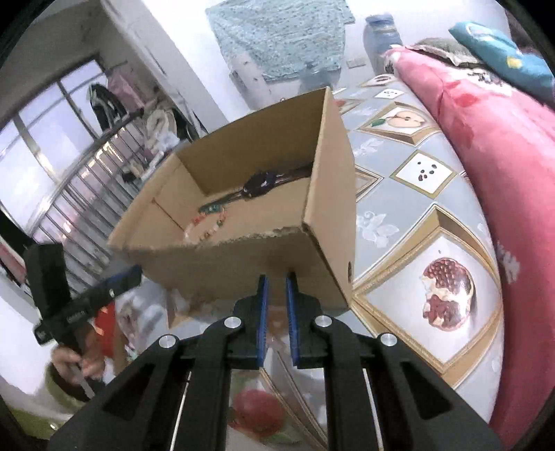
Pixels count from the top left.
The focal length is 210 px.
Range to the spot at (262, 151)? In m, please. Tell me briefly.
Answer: Around 0.33 m.
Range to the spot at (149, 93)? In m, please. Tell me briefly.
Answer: Around 1.76 m.
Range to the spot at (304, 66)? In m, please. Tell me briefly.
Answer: Around 1.59 m.
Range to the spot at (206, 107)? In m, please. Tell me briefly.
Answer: Around 1.63 m.
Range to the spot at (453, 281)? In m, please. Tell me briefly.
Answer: Around 0.12 m.
